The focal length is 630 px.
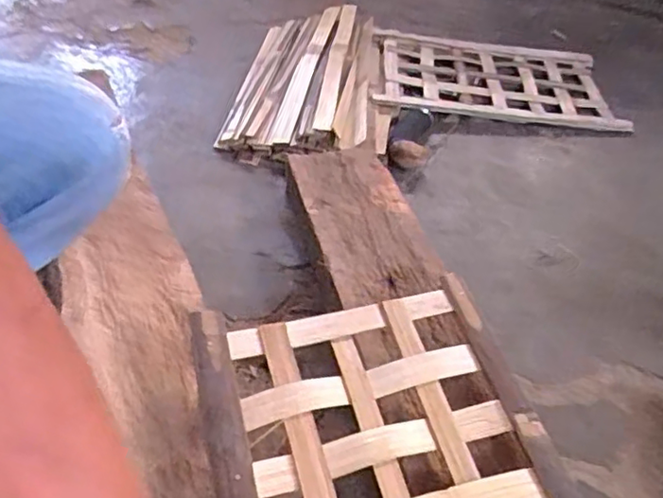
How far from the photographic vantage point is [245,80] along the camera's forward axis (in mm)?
963

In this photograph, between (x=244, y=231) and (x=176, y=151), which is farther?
(x=176, y=151)

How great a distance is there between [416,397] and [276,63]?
67.2 cm

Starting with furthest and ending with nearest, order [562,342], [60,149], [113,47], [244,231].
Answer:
1. [113,47]
2. [244,231]
3. [562,342]
4. [60,149]

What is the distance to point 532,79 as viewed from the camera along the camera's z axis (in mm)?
956

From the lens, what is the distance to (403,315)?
50.7 centimetres

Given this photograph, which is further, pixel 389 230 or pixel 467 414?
pixel 389 230

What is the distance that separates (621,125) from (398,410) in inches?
23.33

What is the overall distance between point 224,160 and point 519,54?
0.508 meters

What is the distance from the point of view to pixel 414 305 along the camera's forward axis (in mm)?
512

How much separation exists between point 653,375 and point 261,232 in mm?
409

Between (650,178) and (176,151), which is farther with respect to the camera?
(176,151)

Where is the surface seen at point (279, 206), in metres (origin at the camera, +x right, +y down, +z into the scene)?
(-0.060, -0.049, 0.728)

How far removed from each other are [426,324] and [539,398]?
0.126 m

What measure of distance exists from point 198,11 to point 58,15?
0.781 ft

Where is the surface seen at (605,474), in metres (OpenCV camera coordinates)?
(0.216, 0.178, 0.483)

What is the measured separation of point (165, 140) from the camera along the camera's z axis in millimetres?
839

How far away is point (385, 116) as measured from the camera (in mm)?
870

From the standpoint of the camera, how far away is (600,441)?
507 mm

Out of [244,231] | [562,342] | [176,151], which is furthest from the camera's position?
[176,151]

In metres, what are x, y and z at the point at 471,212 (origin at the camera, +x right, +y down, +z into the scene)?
(0.164, -0.043, 0.725)

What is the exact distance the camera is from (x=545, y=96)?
36.38 inches

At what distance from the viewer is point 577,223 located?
69.9cm
